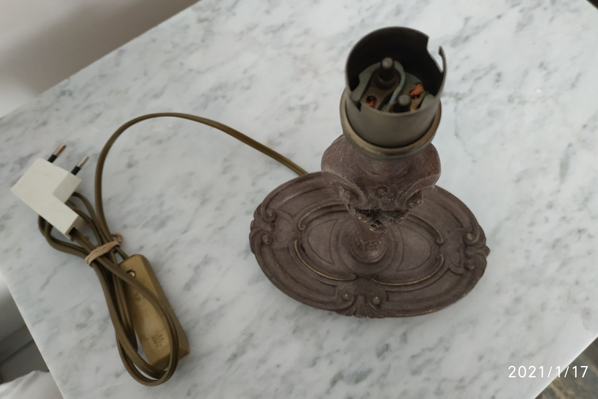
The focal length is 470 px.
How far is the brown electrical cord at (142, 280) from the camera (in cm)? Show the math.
Edges: (277, 152), (130, 374)
Actual size ≈ 17.2 cm
Size in pixels = √((277 − 130)² + (374 − 152)²) = 266 px
Depth = focal length × actual size ÷ size in pixels = 470 × 17.2 ÷ 266 = 30.4 cm
